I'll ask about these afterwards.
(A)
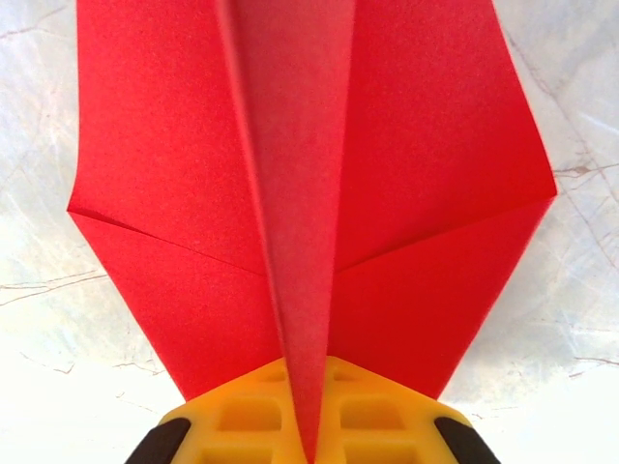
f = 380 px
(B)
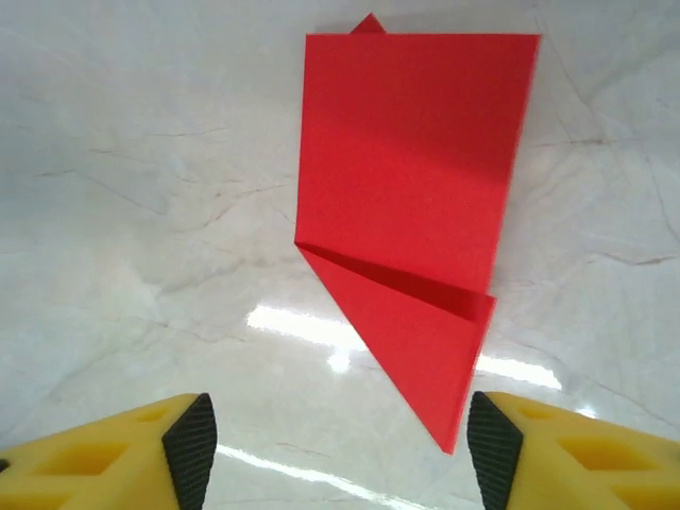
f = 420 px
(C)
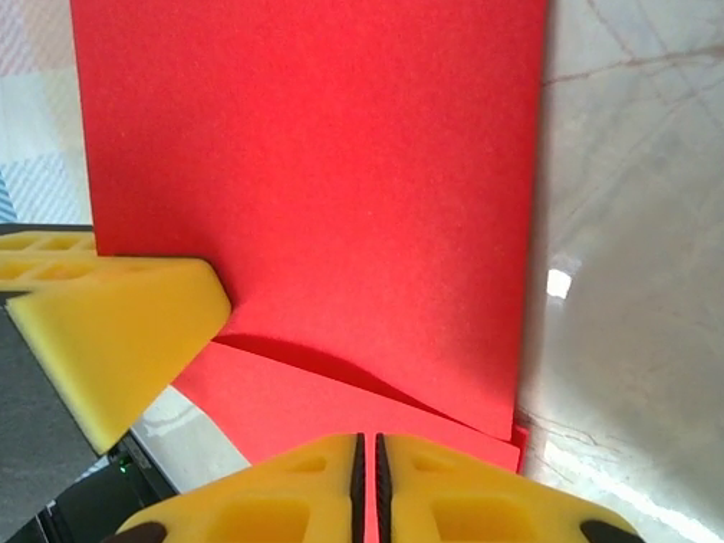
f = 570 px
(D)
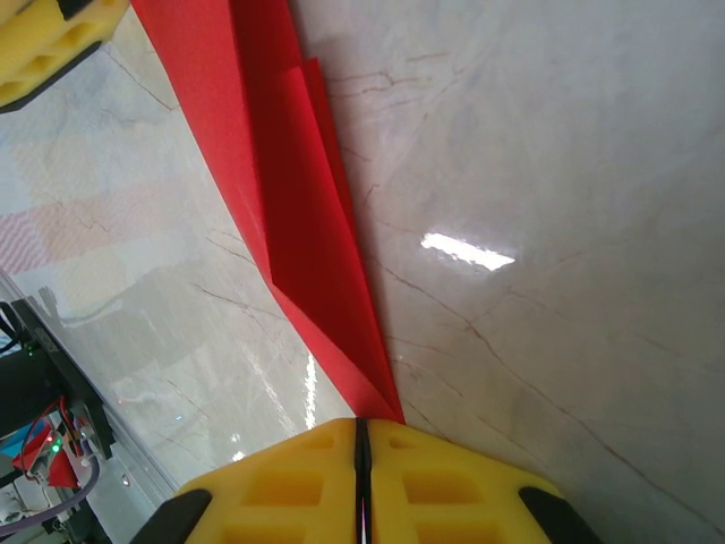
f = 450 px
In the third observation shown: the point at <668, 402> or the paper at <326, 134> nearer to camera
It's the point at <668, 402>.
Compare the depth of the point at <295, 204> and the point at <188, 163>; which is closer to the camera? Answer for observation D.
The point at <295, 204> is the nearer one.
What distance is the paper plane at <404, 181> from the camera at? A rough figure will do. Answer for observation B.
Depth: 7 in.
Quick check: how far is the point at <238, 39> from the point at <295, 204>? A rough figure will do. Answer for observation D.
About 1 in.
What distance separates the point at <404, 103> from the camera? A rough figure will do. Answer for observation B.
About 7 in.
